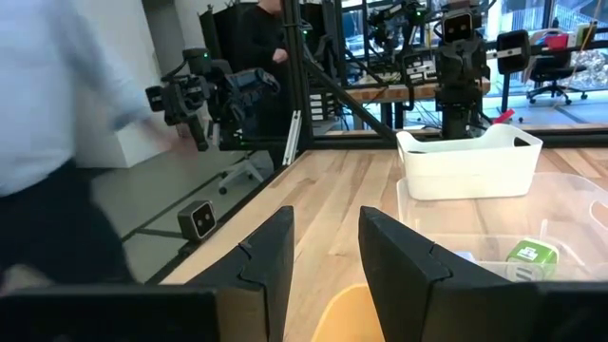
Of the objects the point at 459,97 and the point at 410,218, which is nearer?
the point at 410,218

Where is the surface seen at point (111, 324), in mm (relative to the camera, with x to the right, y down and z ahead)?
(-21, 17, 34)

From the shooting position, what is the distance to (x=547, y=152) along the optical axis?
603 millimetres

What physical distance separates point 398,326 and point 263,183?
1.895ft

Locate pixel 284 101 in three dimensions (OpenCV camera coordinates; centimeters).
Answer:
(-5.4, -20.1, 88.5)

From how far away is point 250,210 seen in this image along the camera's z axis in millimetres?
534

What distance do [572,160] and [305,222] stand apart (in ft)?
1.65

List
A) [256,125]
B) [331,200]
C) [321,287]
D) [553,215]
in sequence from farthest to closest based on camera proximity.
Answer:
[256,125] > [331,200] > [553,215] > [321,287]

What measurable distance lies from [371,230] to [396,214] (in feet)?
1.28

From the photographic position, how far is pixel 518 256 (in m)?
0.30

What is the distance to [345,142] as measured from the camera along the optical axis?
79.5 centimetres

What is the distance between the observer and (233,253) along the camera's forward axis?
7.1 cm

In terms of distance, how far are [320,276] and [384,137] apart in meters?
0.48

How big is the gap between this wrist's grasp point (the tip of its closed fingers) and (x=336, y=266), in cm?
27.3

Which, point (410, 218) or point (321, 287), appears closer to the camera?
point (321, 287)

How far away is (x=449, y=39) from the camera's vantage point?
524mm

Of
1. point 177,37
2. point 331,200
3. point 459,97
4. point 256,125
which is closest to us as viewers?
point 331,200

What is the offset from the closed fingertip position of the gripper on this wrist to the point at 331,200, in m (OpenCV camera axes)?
(0.037, 0.032, 0.421)

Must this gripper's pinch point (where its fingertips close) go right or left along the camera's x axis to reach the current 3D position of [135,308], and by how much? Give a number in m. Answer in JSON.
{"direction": "left", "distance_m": 0.029}

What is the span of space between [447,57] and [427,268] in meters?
0.52

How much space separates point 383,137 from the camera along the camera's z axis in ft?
2.46

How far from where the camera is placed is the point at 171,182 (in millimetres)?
2991

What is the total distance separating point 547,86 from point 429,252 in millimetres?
4821

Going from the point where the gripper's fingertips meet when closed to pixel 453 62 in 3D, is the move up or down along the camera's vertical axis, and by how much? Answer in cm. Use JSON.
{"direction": "up", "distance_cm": 19.3}

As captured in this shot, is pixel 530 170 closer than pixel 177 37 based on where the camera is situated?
Yes

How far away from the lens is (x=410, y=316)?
0.227 feet

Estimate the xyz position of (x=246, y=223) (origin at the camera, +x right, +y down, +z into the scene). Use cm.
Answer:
(-9.0, 8.2, 48.9)
